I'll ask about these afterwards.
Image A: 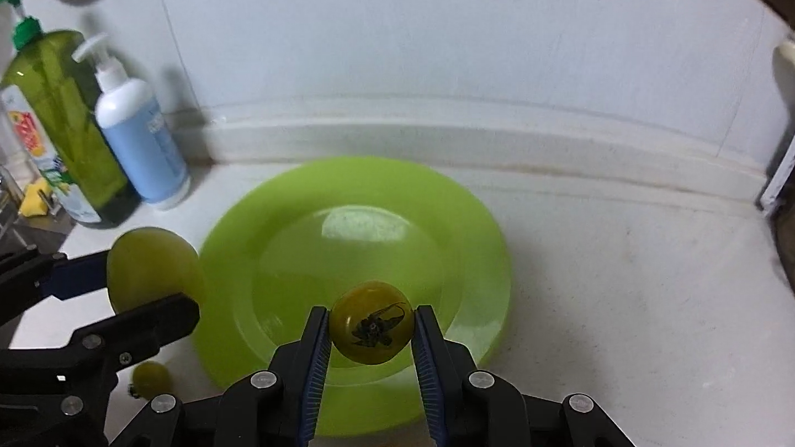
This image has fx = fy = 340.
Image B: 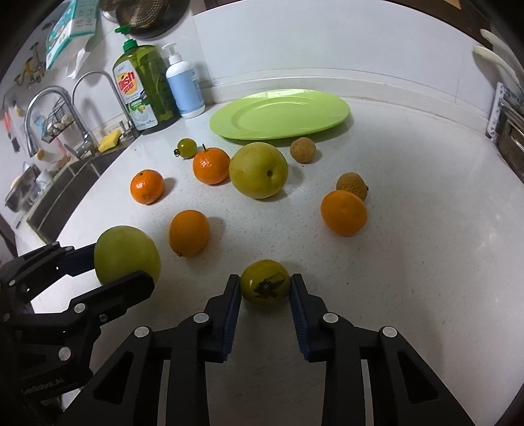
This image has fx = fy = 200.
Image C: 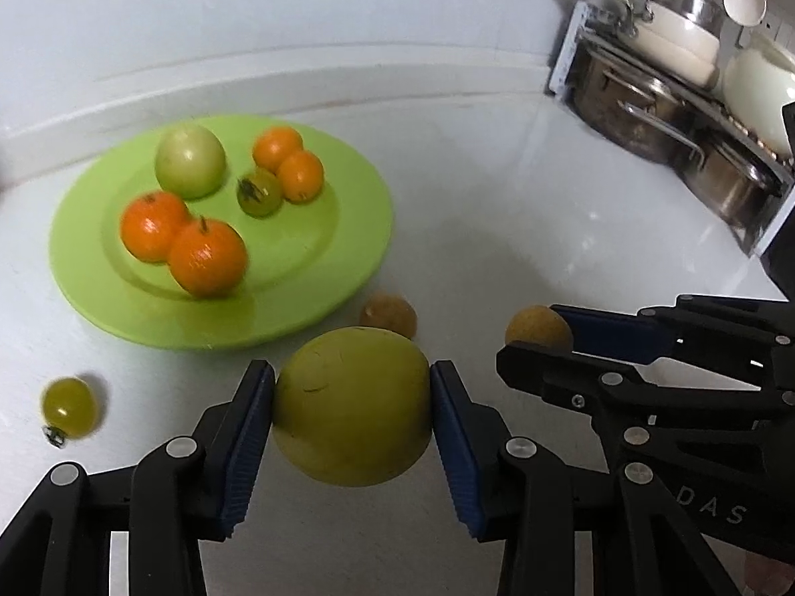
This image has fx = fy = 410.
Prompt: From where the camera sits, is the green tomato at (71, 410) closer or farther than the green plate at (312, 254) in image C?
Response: closer

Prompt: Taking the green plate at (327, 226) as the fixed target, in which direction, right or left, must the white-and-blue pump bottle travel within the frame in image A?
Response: right

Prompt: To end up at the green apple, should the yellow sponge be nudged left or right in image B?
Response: right

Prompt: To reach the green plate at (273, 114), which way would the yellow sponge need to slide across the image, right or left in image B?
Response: right

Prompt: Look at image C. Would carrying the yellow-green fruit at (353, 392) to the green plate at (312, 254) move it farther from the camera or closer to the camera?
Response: farther

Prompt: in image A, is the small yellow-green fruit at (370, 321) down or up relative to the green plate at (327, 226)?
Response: down

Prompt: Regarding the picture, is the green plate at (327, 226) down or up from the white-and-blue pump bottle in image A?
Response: down

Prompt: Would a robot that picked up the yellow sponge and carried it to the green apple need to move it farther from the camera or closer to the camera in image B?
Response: closer

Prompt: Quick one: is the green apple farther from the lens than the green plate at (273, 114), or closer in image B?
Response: closer

